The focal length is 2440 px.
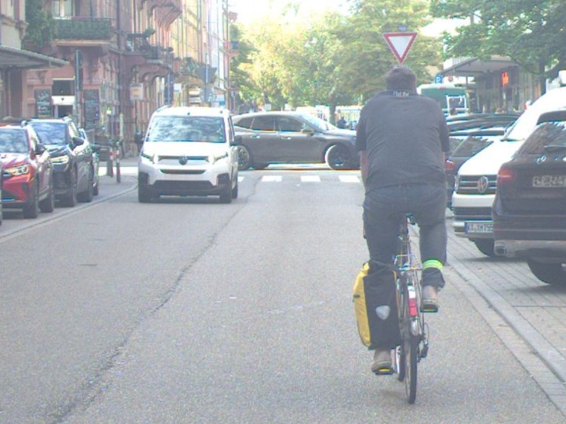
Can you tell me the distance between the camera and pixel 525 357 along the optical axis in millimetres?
15852

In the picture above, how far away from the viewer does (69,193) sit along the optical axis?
3983 cm

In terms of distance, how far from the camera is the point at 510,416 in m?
12.8

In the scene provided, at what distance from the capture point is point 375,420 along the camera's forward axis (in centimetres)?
1258

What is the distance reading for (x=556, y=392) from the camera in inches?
548

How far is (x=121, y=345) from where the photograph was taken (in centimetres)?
1649

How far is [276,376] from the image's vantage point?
14676 millimetres

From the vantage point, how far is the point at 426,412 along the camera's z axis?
42.3 feet

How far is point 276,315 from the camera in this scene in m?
19.1
